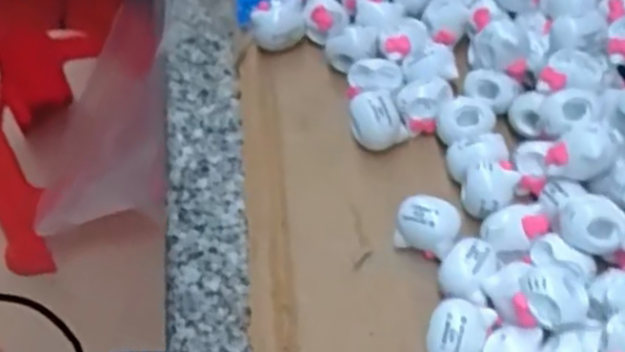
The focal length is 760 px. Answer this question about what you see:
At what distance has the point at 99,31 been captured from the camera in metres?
0.97

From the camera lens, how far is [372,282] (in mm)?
297

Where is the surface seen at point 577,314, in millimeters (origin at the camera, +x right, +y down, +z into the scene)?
(89, 46, 245)

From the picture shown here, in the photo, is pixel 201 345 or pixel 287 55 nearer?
pixel 201 345

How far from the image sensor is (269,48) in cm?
39.3

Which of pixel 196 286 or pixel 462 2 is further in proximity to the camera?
pixel 462 2

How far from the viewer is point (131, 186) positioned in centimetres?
53.3

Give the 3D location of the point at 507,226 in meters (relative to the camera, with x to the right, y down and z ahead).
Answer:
(0.075, 0.019, 0.288)

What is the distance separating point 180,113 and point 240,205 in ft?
0.22

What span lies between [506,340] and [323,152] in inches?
5.13

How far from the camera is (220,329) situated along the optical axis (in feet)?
0.99

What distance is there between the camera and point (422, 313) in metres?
0.28

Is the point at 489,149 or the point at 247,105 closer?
the point at 489,149

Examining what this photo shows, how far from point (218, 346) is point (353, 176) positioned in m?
0.09

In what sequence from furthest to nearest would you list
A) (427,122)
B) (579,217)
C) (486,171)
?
(427,122) → (486,171) → (579,217)

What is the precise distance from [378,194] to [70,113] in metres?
1.21

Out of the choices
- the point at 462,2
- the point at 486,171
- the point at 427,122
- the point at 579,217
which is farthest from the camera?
the point at 462,2

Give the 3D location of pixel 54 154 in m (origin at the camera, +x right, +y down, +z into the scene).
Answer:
(-0.460, -0.036, 1.477)

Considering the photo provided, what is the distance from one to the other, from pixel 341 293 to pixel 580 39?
15.0 cm

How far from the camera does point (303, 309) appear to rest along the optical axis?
0.953ft

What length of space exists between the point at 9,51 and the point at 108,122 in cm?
18.7

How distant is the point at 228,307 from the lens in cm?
30.8

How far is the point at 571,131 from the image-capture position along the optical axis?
0.29 m
